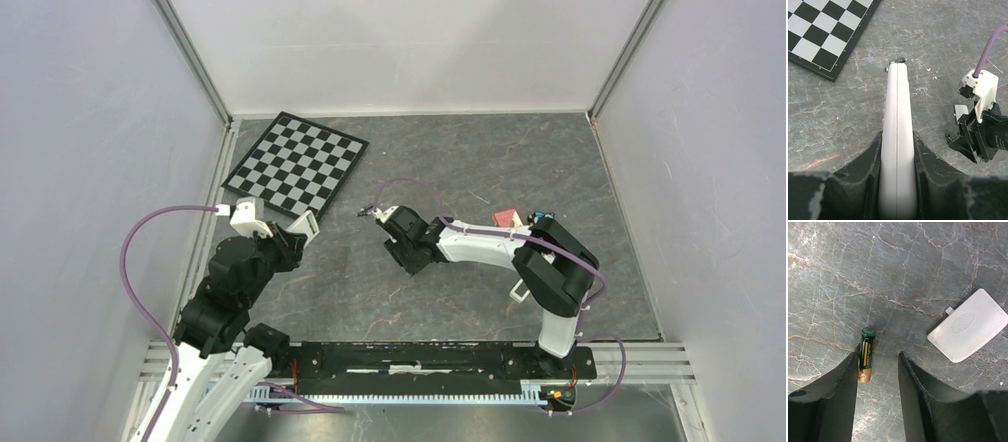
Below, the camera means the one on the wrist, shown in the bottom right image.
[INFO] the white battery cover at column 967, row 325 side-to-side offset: 6 centimeters to the right
